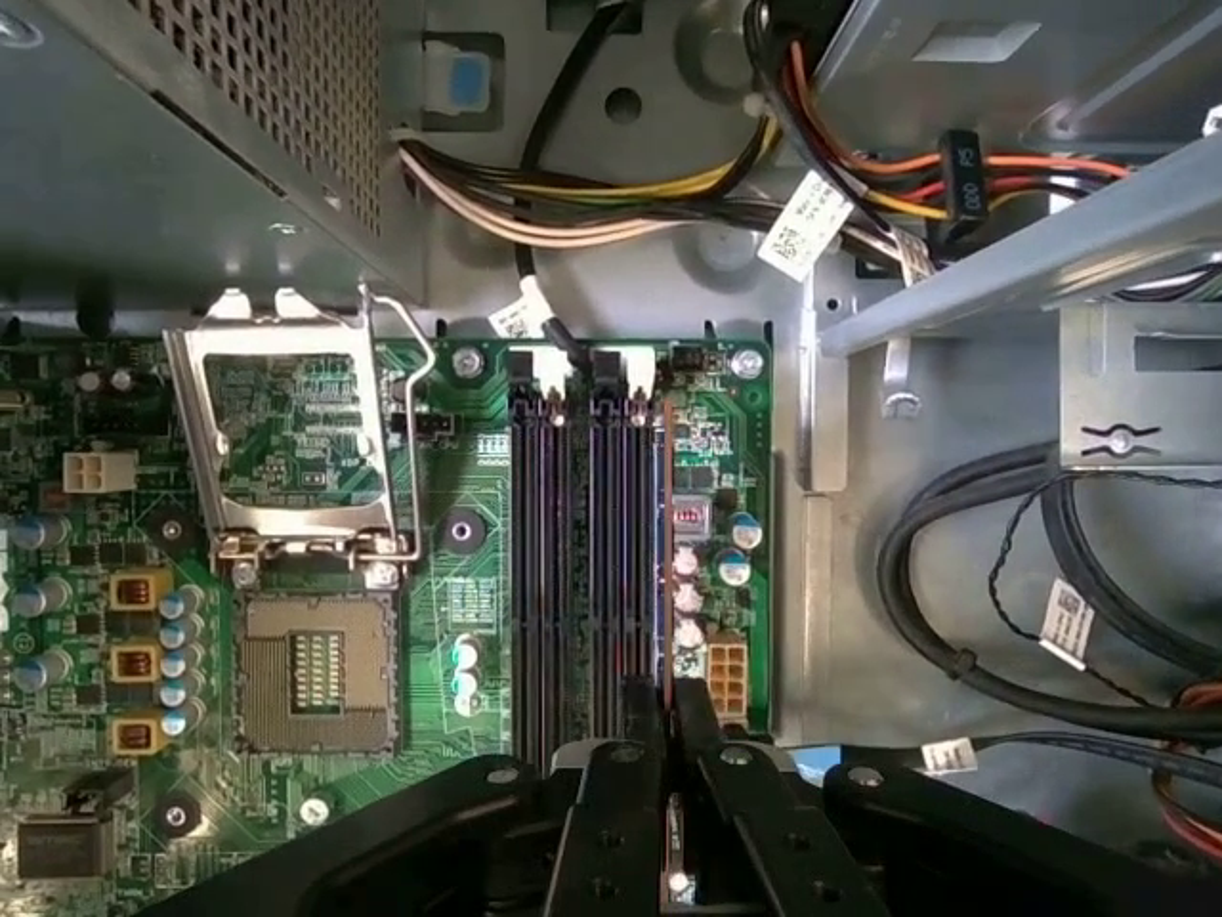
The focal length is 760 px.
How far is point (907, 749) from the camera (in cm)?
20.8
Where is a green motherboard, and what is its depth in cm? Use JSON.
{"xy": [459, 631], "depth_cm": 19.8}
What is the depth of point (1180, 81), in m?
0.156
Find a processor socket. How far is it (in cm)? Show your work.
Position in the image: (314, 671)
Edges: (241, 673), (396, 673)
Size in the image = 396 − 241 = 155 px
Actual size ≈ 4.0 cm
Depth = focal length × actual size / size in the image = 760 × 4.0 / 155 = 19.6 cm
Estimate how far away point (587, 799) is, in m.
0.100
